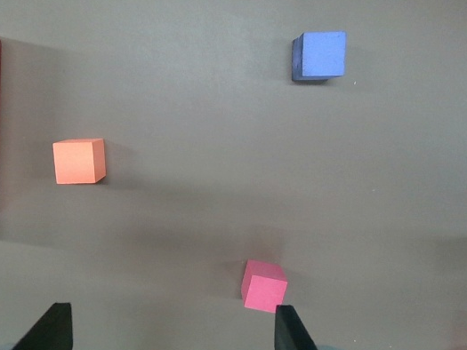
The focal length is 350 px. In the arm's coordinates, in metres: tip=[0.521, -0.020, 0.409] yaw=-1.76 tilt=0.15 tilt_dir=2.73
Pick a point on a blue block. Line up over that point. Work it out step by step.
Blue block: at (319, 51)
Going straight down, the gripper lands at: (198, 162)
Gap right in the picture: about 0.171 m
Gap up in the picture: about 0.161 m
Picture right, in the arm's axes = (cos(yaw), sin(yaw)) = (cos(-1.76), sin(-1.76)) = (-0.188, -0.982)
Picture up, in the arm's axes = (-sin(yaw), cos(yaw)) = (0.982, -0.188)
Move = gap right * picture right + gap up * picture up = 0.171 * (-0.188, -0.982) + 0.161 * (0.982, -0.188) = (0.126, -0.198) m
Goal = tip + move = (0.521, -0.020) + (0.126, -0.198) = (0.647, -0.218) m
Length of the move = sqrt(0.126^2 + (-0.198)^2) = 0.235 m
Lined up before the move (within 0.02 m)? 0.235 >= 0.02, so no
